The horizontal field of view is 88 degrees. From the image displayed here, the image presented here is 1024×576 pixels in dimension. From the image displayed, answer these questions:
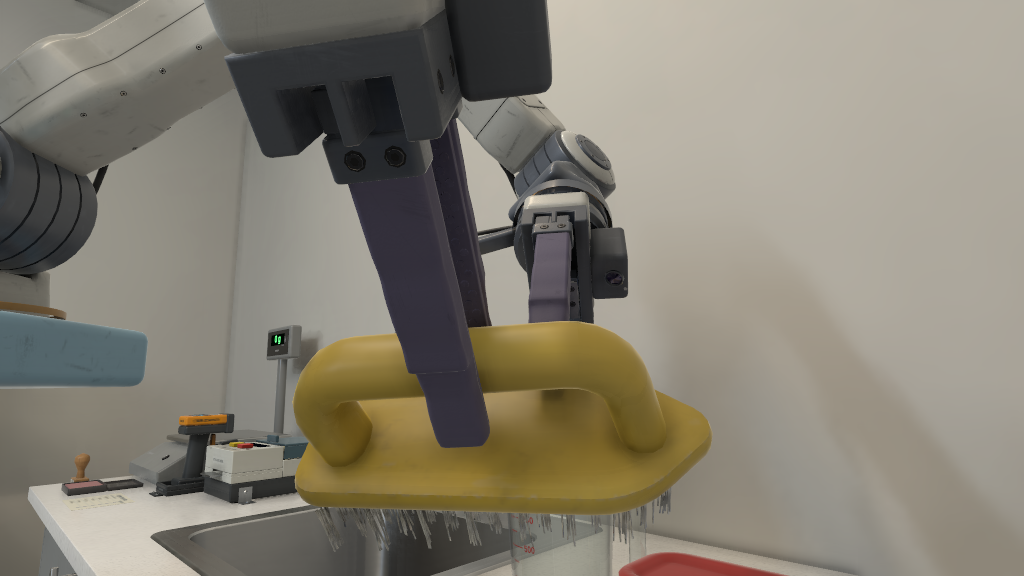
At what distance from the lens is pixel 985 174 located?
0.592 metres

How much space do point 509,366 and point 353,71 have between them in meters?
0.106

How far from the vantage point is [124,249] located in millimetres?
2024

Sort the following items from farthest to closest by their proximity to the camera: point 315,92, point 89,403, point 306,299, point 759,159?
point 89,403 > point 306,299 > point 759,159 > point 315,92

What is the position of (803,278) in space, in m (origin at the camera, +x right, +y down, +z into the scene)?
(0.388, -0.013, 0.711)

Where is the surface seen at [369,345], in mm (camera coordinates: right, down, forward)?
(-51, 21, 191)

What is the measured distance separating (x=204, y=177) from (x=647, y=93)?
2.043 metres

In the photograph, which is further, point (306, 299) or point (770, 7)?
point (306, 299)

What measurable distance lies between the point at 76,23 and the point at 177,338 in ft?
4.078

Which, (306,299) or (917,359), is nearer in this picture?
(917,359)

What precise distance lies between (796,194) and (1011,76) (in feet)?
0.783

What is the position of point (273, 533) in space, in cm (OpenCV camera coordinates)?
(-42.8, 44.1, 95.9)

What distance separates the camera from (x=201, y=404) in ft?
7.006

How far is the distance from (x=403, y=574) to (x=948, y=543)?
86.2cm

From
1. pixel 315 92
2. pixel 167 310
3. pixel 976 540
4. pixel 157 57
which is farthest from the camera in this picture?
pixel 167 310

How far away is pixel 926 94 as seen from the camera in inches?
25.16

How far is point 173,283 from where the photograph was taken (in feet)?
6.970

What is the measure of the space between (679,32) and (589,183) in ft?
2.158

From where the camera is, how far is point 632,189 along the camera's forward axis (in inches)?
36.13

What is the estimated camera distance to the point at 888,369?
634 mm

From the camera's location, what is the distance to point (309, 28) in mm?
95

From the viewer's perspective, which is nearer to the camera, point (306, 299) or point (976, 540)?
point (976, 540)

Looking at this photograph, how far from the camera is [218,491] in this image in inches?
44.56
